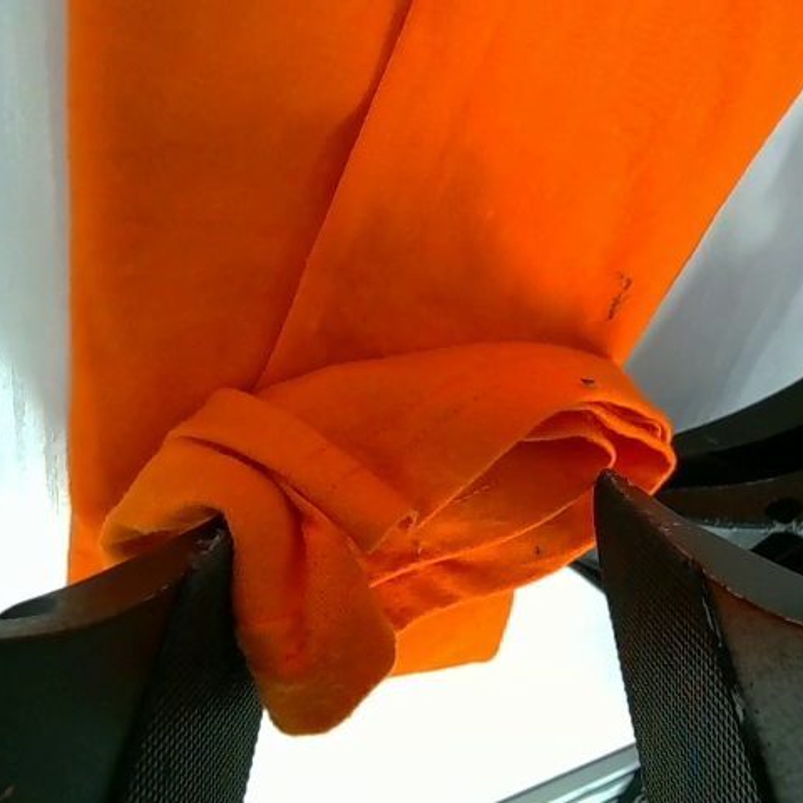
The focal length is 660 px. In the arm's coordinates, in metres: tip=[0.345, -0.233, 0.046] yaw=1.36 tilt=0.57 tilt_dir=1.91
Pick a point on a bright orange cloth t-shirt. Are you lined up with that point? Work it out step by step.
Bright orange cloth t-shirt: at (482, 203)
Where the gripper would land: (444, 484)
Offset right in the picture ≈ 0.024 m
Offset up in the picture ≈ 0.053 m
Picture right, in the arm's axes = (cos(yaw), sin(yaw)) = (cos(1.36), sin(1.36)) = (0.209, 0.978)
Picture up, in the arm's axes = (-sin(yaw), cos(yaw)) = (-0.978, 0.209)
Move = offset right × picture right + offset up × picture up = 0.024 × (0.209, 0.978) + 0.053 × (-0.978, 0.209) = (-0.047, 0.035) m
New position = tip + move = (0.345, -0.233) + (-0.047, 0.035) = (0.298, -0.198) m
Distance to move = √((-0.047)² + 0.035²) = 0.059 m
Lined up (within 0.02 m)? 0.059 ≥ 0.02, so no
